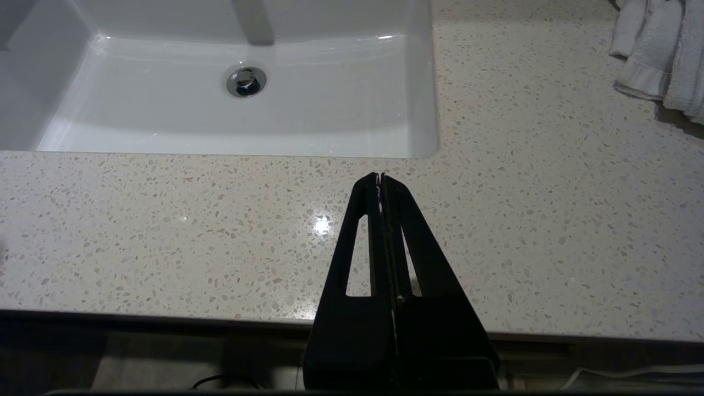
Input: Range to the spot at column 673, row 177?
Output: About 23.4 centimetres
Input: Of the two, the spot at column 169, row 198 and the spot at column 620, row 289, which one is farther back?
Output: The spot at column 169, row 198
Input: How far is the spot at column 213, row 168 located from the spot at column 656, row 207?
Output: About 30.3 centimetres
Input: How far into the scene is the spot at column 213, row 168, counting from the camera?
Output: About 26.5 centimetres
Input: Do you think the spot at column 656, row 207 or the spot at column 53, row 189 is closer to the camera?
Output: The spot at column 656, row 207
